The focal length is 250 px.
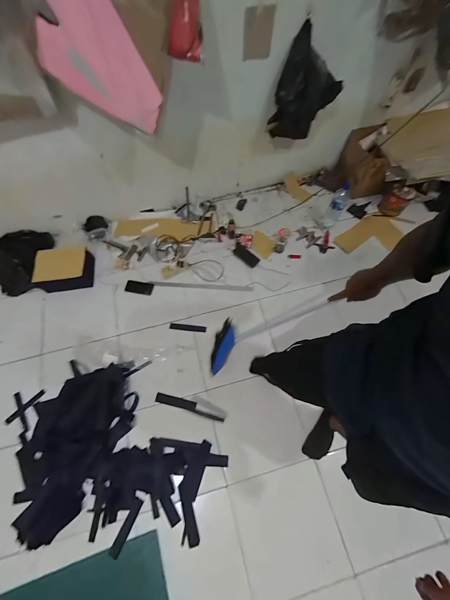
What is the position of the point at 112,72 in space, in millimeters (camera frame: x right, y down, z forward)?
(-387, -779, 850)

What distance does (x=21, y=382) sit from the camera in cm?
129.6

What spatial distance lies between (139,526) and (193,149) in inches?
72.16

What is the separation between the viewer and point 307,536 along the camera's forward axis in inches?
40.07

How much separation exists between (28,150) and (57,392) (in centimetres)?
127.1

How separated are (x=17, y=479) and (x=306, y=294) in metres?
1.69

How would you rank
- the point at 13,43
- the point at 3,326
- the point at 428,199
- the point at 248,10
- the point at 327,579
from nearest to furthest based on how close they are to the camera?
the point at 13,43
the point at 327,579
the point at 248,10
the point at 3,326
the point at 428,199

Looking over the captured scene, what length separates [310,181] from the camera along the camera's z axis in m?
1.81

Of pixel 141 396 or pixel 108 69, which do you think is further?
pixel 141 396

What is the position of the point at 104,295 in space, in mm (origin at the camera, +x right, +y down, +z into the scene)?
(-767, -29, 1572)

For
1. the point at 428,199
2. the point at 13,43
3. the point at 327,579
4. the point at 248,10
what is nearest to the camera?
the point at 13,43

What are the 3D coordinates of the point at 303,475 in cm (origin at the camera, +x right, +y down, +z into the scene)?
(35.0, 78.2, 110.4)

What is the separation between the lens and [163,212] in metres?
1.80

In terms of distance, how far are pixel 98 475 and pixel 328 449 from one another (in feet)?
3.43

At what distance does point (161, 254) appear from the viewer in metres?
1.57

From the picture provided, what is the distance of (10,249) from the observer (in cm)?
148.6

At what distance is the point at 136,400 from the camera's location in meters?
1.24

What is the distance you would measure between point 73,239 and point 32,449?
1280mm

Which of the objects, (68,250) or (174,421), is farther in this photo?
(68,250)

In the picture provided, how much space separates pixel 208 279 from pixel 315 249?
0.70 metres

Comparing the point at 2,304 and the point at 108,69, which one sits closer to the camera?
the point at 108,69

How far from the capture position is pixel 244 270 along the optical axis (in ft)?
5.03

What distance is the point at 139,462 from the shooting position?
1.12 m
